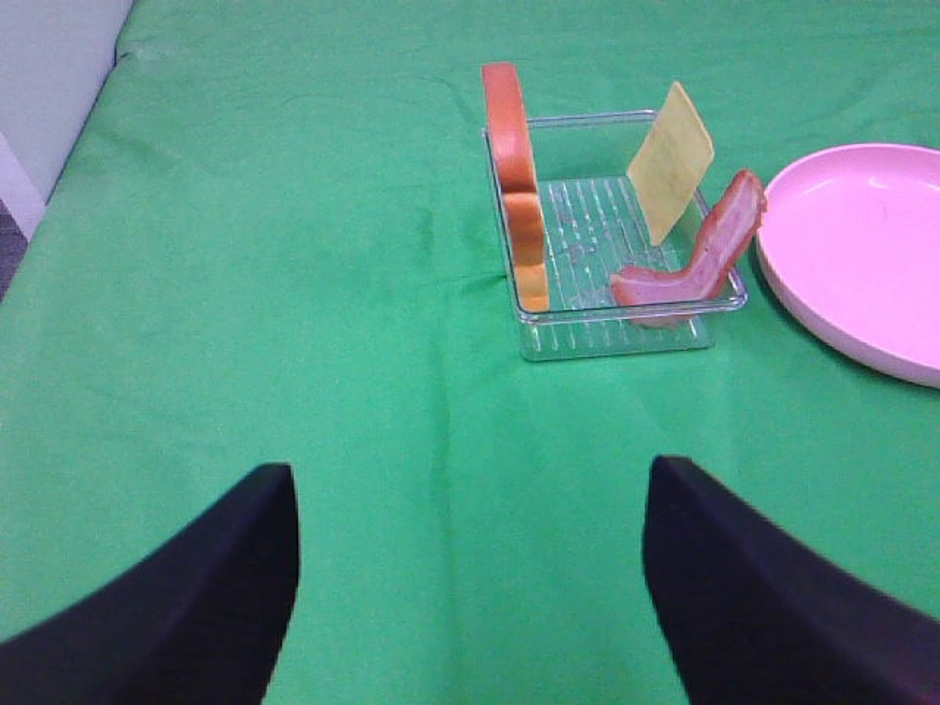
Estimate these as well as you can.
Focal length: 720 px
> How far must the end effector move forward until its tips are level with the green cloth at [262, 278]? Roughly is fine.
37 centimetres
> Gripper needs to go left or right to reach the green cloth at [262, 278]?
Left
